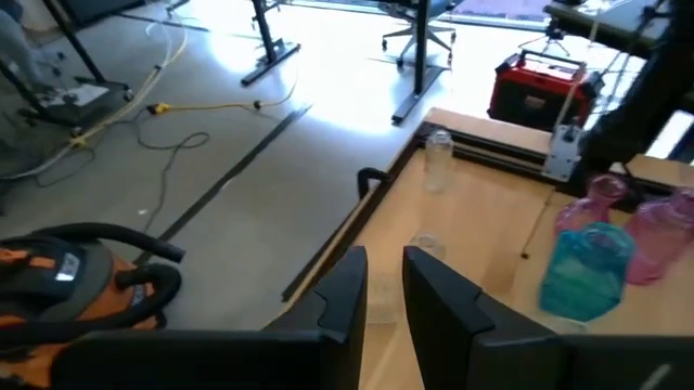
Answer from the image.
the blue vase at pixel x=581, y=287 gripper-relative location: Right: 217 millimetres, down: 144 millimetres, forward: 196 millimetres.
the pink vase at pixel x=658, y=226 offset from fingertips along pointing direction: 252 millimetres.
